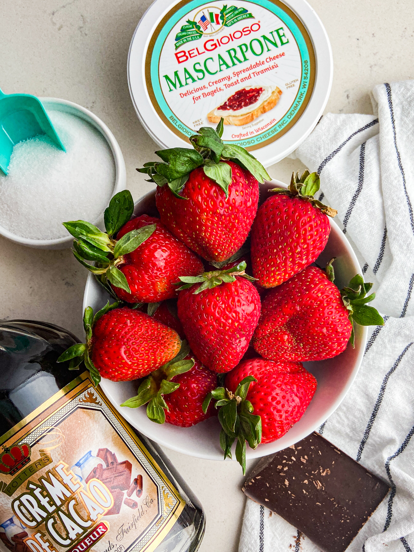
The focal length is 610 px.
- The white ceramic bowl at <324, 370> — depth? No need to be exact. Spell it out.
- thirty-five centimetres
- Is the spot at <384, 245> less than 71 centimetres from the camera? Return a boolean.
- true
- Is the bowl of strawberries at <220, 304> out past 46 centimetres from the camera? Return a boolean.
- false
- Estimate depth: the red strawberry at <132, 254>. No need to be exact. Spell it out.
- thirty centimetres
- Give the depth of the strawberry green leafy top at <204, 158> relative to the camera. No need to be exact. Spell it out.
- twenty-eight centimetres
